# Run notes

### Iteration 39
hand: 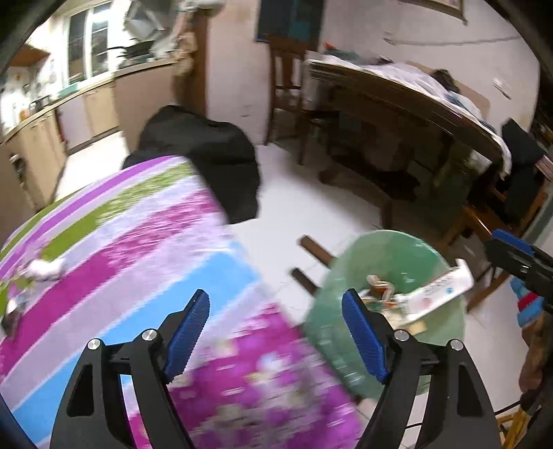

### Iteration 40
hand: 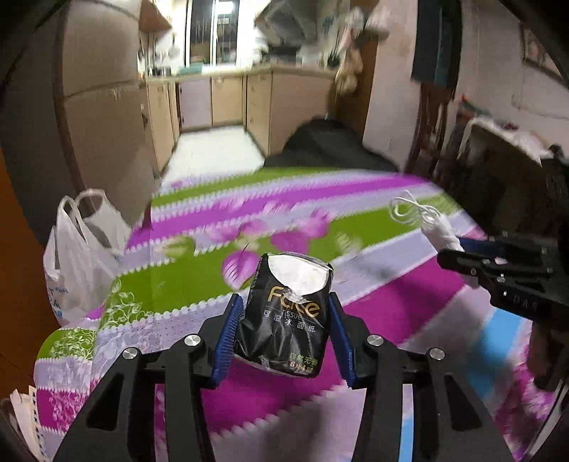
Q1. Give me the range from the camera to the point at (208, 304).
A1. 18.3cm

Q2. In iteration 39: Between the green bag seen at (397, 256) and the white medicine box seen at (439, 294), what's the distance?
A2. 11.2cm

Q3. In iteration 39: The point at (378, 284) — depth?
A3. 37.9cm

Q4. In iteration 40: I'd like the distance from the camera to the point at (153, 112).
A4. 110.5cm

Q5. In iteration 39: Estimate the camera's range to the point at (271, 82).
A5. 129.6cm

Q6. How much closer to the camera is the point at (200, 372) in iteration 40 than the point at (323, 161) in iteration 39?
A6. 148.2cm

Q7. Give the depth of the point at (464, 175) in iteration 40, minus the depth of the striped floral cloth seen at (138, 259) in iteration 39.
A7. 101.3cm

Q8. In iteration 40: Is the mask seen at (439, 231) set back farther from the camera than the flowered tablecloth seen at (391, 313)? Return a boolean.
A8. false

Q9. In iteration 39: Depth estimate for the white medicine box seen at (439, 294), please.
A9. 26.0cm

